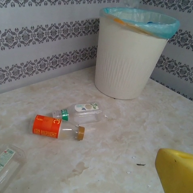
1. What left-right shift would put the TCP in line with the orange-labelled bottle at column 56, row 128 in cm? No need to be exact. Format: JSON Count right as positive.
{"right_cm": -6}
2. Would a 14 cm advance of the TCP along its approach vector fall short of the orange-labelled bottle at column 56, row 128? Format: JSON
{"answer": true}
